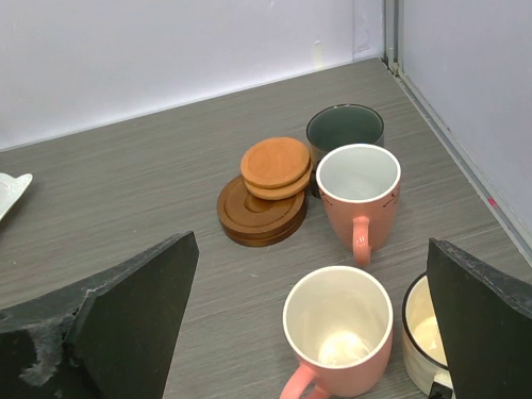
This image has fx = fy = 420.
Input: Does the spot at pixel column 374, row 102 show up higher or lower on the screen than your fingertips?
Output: higher
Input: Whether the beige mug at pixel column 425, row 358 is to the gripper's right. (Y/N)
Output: Y
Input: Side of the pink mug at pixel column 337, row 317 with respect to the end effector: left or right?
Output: right
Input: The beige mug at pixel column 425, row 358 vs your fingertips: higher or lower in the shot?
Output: lower
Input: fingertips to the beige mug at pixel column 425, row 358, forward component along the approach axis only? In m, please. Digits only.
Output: 0.022
